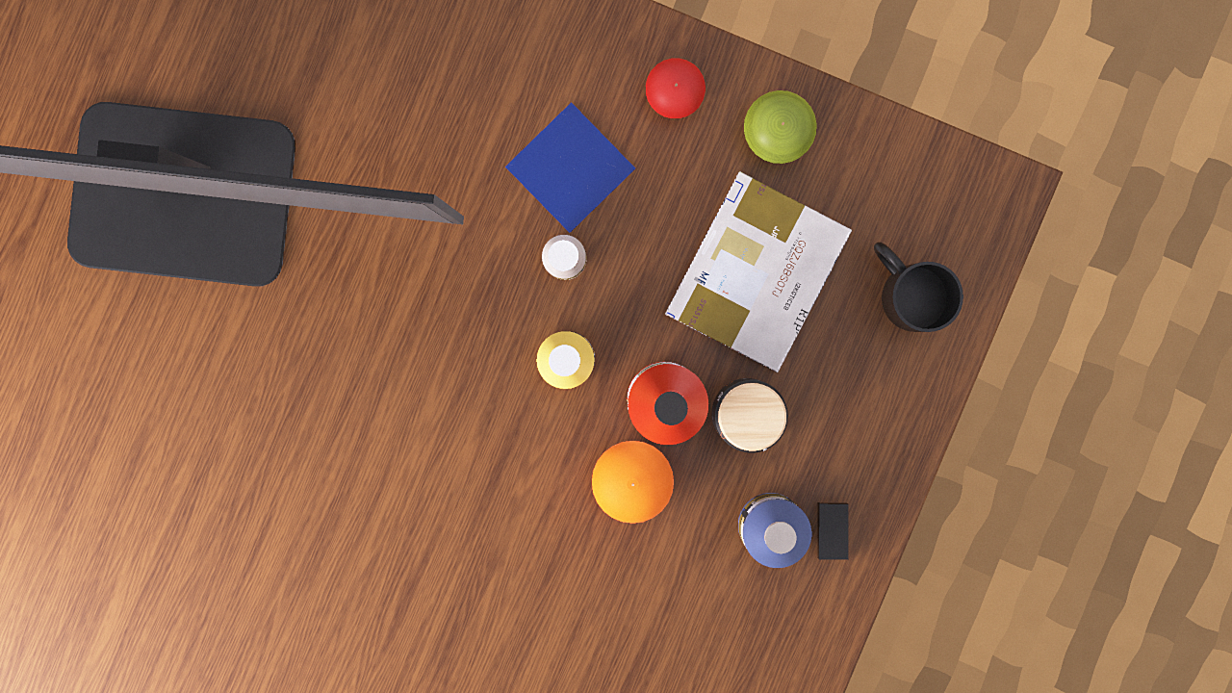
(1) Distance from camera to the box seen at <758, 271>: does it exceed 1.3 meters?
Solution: yes
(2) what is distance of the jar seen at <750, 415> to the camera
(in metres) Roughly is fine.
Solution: 2.3
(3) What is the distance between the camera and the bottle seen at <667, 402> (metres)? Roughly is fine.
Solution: 2.1
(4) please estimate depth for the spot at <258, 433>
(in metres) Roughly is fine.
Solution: 2.4
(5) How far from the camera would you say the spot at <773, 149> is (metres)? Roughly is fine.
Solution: 2.3
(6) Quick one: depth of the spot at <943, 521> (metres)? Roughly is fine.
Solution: 3.1
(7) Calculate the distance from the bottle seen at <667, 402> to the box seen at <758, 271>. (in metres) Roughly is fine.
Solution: 0.3
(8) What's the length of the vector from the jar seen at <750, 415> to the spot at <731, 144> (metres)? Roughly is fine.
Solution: 0.3
